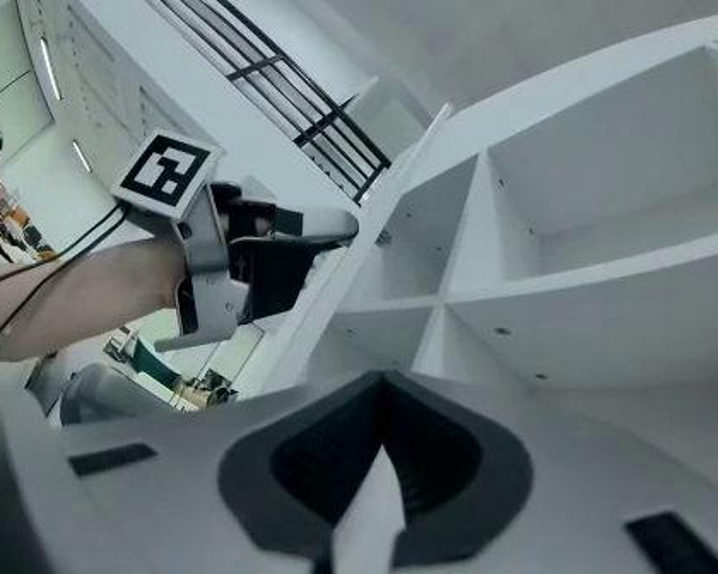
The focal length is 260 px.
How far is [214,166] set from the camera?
16.9cm

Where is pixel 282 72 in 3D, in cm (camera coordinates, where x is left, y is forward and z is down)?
(78.5, 192.9, -202.4)

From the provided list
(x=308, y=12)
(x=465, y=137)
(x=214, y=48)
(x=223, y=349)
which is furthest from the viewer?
(x=223, y=349)

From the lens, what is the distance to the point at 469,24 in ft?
8.301

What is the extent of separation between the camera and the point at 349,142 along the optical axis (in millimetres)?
2311

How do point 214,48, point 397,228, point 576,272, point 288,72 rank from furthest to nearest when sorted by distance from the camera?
point 288,72 → point 214,48 → point 397,228 → point 576,272

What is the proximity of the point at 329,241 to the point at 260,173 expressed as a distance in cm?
168.1

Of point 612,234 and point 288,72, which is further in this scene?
point 288,72

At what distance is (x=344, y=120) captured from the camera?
2.285 metres

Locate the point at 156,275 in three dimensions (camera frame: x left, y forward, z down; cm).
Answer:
(17.4, 19.4, -0.4)

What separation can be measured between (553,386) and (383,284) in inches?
14.71

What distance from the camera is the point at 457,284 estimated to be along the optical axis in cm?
25.3

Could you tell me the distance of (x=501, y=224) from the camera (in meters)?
0.342

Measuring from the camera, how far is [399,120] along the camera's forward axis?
347.6 centimetres

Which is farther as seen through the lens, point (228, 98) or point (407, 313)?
point (228, 98)

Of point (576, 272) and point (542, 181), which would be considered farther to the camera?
point (542, 181)

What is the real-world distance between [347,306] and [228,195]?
0.805 feet

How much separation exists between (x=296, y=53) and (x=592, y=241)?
11.331ft

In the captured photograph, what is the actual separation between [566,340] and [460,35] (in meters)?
4.966

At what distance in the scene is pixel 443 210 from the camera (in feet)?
1.773

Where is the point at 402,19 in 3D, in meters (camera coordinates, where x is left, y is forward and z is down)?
(-0.634, 2.816, -4.329)

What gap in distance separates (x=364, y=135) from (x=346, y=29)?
6.059 feet

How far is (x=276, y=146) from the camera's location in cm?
164.5
